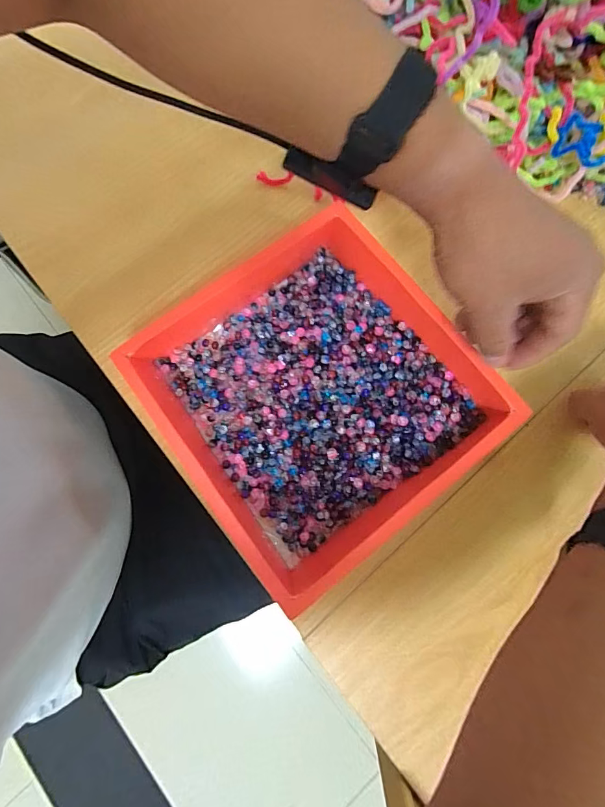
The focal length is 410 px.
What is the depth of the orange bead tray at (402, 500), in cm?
34.9
